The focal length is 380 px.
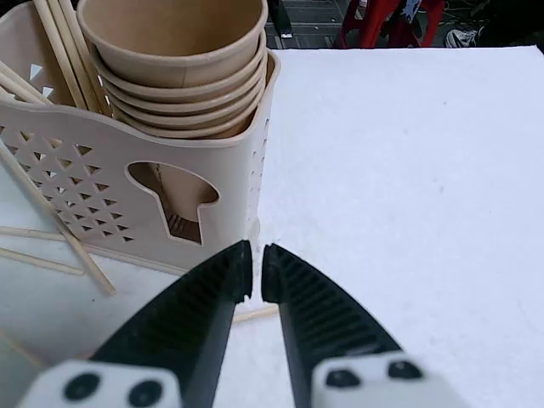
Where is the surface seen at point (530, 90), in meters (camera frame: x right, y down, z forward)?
(0.300, -0.124, 0.441)

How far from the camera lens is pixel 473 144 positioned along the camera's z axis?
0.388 metres

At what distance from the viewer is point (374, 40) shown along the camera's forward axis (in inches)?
47.54

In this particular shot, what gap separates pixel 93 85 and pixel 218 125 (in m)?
0.100

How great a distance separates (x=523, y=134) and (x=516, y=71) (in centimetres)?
11.1

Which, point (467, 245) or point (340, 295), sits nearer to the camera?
point (340, 295)

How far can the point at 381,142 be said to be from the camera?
1.259ft

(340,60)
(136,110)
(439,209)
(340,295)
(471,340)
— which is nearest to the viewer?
(340,295)

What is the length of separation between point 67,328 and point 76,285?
0.031 meters

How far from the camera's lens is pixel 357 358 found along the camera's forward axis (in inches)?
3.30

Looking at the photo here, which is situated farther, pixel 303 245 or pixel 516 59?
pixel 516 59

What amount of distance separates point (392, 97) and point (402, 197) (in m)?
0.135

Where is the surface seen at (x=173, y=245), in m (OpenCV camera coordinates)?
(-0.063, 0.030, 0.259)

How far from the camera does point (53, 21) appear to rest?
19.6 centimetres

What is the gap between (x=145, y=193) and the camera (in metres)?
0.209

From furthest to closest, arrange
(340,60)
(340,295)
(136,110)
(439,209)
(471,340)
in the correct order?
(340,60), (439,209), (471,340), (136,110), (340,295)

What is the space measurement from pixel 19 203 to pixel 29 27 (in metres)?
0.172

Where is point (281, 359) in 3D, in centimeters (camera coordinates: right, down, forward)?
(1.0, 10.8, 26.3)

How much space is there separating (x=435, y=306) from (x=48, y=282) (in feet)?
0.937

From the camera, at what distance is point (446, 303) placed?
0.292 meters

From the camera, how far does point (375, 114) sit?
0.407m

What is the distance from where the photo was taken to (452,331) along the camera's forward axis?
0.280m

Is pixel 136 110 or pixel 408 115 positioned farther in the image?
pixel 408 115
